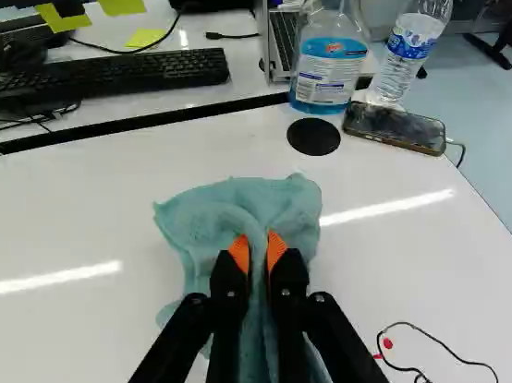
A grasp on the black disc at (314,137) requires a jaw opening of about 4 inches.
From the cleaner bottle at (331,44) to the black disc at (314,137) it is 5 inches.
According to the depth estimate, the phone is 15 inches from the camera.
